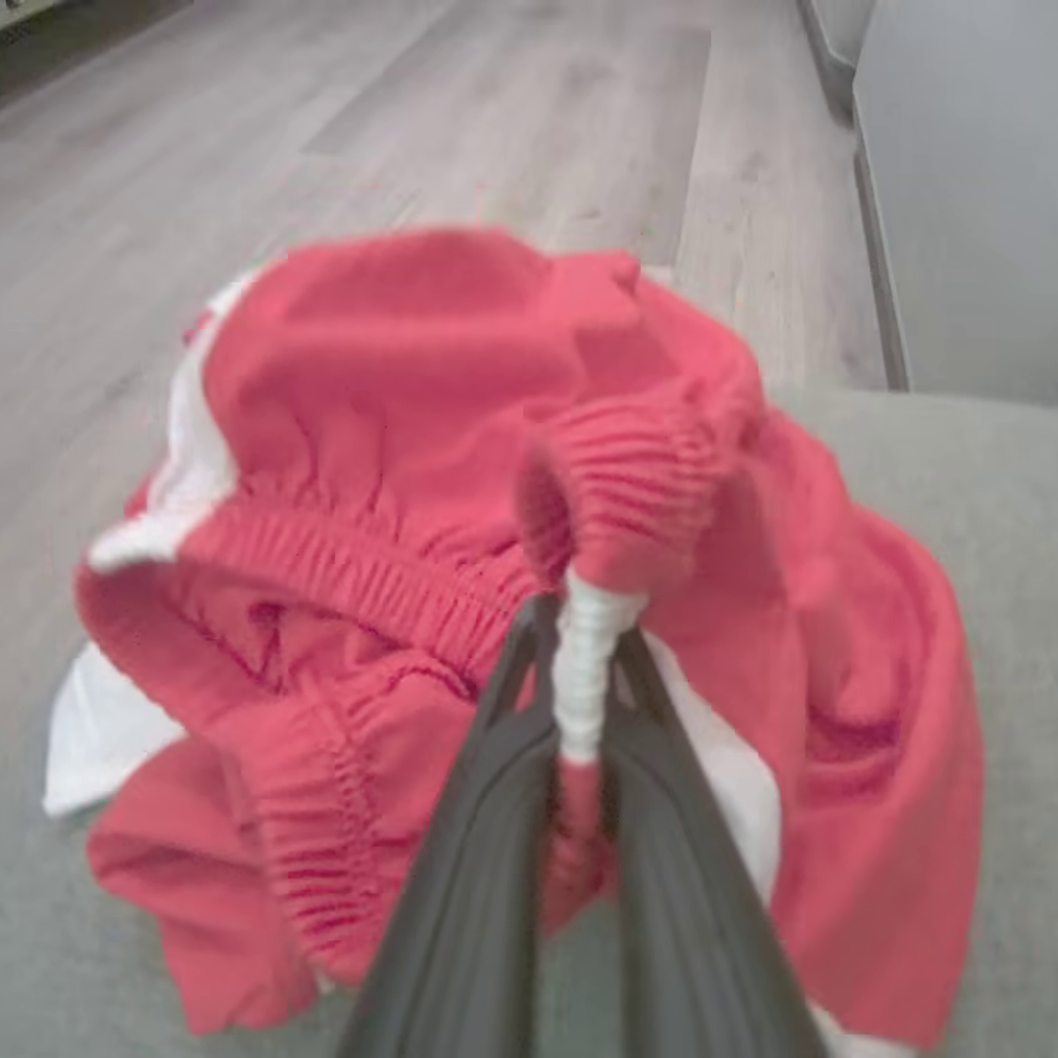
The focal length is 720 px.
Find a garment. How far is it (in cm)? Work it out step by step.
Pixel: (475, 428)
Endpoints: (85, 622), (964, 652)
Size in pixels = √((964 − 85)² + (652 − 622)²) = 880 px
Actual size ≈ 18.9 cm
Depth = focal length × actual size ÷ size in pixels = 720 × 18.9 ÷ 880 = 15.5 cm
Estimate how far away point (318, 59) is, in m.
1.65
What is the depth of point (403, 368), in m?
0.15
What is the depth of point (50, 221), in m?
1.17
